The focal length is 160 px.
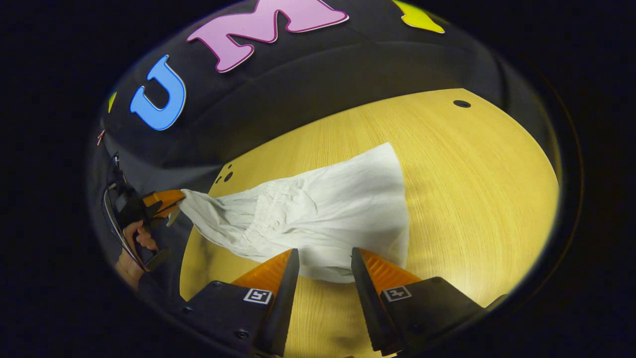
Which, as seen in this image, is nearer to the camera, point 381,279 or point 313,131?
point 381,279

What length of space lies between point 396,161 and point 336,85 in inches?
12.09

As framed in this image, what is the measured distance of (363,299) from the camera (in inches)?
2.98

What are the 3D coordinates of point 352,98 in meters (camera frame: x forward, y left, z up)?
(0.390, -0.095, 0.275)

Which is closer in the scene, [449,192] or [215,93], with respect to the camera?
[449,192]

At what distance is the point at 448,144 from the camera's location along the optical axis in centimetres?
20.3

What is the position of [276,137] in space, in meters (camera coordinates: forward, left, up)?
(0.522, 0.149, 0.178)

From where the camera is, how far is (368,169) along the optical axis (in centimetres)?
23.3

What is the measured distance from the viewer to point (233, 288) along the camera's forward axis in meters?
0.065

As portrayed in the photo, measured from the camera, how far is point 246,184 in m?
0.427

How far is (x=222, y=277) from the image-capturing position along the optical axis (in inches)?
9.31

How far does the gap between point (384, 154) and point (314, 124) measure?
0.294m

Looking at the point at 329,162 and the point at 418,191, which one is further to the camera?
the point at 329,162

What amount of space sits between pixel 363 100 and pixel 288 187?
0.354m

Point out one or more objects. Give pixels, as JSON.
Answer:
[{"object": "pale wooden table", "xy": [476, 179]}]

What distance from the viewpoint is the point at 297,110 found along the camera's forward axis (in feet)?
1.407

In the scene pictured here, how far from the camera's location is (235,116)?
0.396m

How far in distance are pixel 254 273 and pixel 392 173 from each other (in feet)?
0.695
